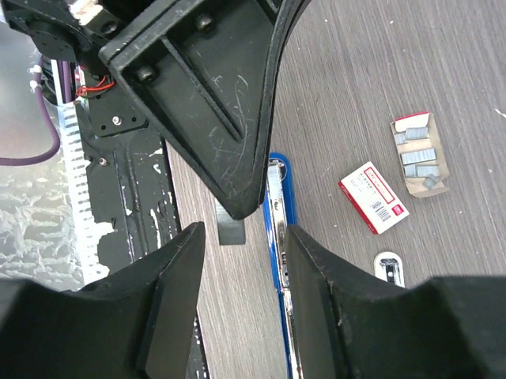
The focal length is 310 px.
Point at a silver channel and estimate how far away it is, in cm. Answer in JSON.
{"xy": [274, 187], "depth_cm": 32.3}
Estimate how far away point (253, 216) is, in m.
0.35
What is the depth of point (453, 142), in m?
0.33
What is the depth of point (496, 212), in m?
0.32
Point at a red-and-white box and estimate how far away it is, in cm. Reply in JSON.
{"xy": [366, 189], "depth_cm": 32.4}
